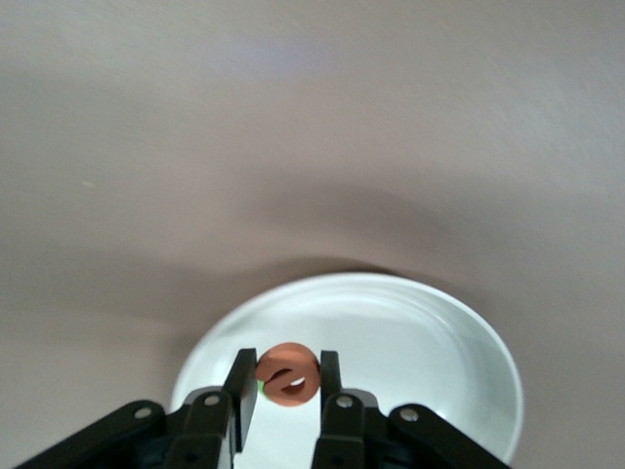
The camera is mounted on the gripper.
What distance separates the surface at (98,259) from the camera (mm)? 203
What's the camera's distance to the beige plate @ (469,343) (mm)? 211
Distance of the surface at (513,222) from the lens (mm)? 205
